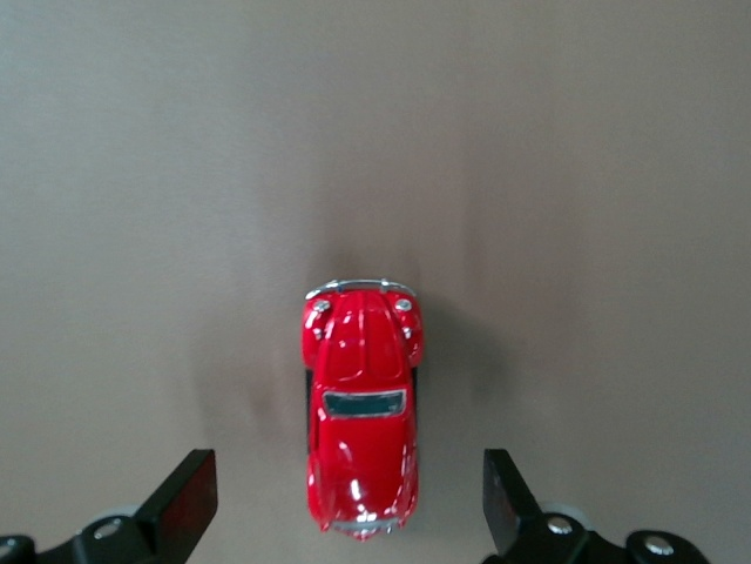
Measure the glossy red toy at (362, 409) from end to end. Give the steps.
Physical span ≈ 9.6 cm
Endpoints: (362, 280), (362, 539)
Span in pixels = 539 - 280 = 259 px
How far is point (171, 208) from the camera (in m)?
0.17
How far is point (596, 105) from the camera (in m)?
0.18
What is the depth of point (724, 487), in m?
0.21
